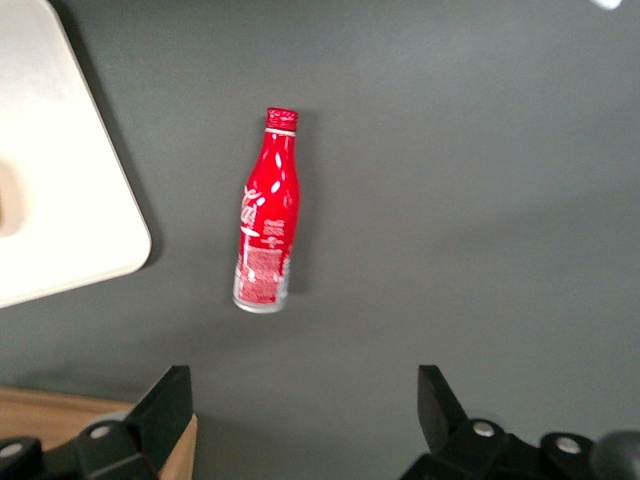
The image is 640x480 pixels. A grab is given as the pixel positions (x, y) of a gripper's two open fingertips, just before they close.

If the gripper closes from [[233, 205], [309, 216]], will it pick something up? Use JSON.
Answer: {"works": true}

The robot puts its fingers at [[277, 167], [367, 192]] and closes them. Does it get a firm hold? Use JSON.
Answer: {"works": false, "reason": "finger_hits_object"}

